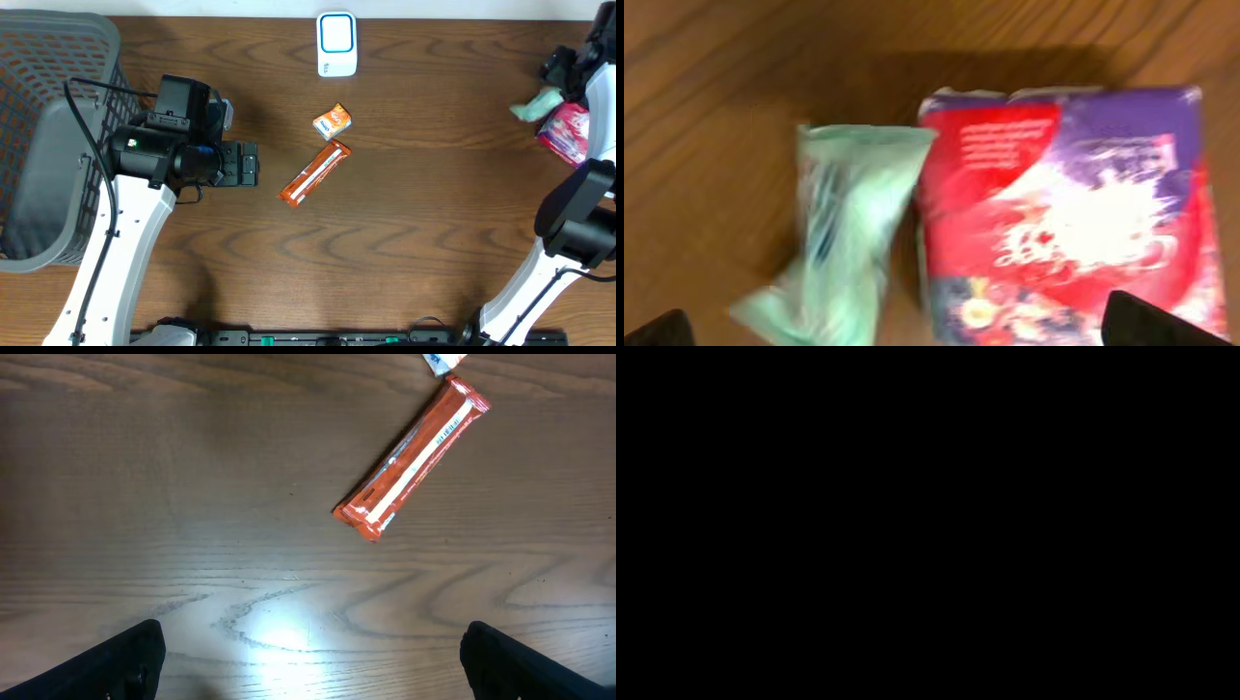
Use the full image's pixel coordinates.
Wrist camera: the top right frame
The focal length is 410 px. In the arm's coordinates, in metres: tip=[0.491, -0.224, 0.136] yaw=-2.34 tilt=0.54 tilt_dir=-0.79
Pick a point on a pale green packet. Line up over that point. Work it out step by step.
Pale green packet: pixel (841, 247)
Going straight down, the gripper lands at: (885, 276)
Error right in the image ≈ -0.019 m
Error up in the image ≈ 0.018 m
Image right, in the arm's axes = (cos(yaw), sin(yaw)) = (cos(-2.34), sin(-2.34)) = (-0.696, -0.718)
Image up, in the arm's axes = (-sin(yaw), cos(yaw)) = (0.718, -0.696)
Move = error right × image right + error up × image up = -0.019 × (-0.696, -0.718) + 0.018 × (0.718, -0.696) = (0.026, 0.001) m
New position = tip + move = (0.491, -0.224) + (0.026, 0.001) = (0.517, -0.223) m
Distance to move = √(0.026² + 0.001²) = 0.026 m
Lined up before moving (within 0.02 m)? 0.026 ≥ 0.02, so no
